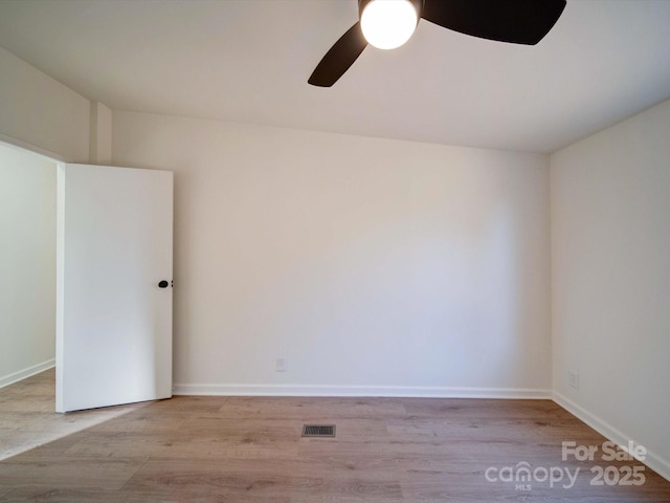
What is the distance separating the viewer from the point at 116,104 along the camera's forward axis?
2.29 m

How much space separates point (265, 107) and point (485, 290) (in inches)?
97.8

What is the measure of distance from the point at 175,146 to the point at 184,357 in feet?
6.21

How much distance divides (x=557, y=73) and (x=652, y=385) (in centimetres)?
202

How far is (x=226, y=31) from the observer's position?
4.64 feet

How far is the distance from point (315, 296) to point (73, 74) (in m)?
2.40

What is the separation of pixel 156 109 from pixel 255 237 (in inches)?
53.3

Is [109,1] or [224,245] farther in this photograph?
[224,245]

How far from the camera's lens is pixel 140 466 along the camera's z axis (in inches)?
64.1

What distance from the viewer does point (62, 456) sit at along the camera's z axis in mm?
1702

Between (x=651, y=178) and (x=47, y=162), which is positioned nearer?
(x=651, y=178)

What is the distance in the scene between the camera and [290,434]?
1933 mm

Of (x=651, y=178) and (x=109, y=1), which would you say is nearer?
(x=109, y=1)

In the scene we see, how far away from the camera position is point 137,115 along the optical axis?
7.91 feet

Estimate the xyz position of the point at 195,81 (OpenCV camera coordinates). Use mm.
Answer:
(-952, -1159, 1856)

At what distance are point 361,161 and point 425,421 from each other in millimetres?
2235

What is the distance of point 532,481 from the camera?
1597 millimetres

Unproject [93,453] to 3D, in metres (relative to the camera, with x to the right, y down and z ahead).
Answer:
(-1.53, 1.28, 1.73)

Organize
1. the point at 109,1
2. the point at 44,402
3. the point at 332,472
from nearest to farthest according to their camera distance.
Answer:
the point at 109,1, the point at 332,472, the point at 44,402

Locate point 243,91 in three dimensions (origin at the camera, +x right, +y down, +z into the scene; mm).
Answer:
(-652, -1137, 1940)

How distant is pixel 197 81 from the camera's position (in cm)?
185

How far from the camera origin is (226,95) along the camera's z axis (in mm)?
2014

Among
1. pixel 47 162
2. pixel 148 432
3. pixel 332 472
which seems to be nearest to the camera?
pixel 332 472
